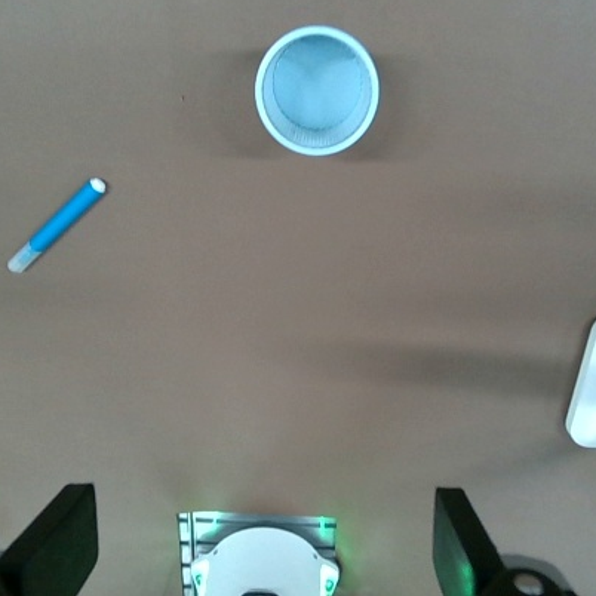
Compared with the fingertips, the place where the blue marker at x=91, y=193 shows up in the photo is higher.
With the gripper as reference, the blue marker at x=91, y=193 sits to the left.
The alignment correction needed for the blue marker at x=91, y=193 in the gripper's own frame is 19.1 cm left and 10.7 cm up.
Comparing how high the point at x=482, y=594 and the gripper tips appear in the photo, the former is lower.
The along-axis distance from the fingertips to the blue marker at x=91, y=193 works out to 38.8 cm.
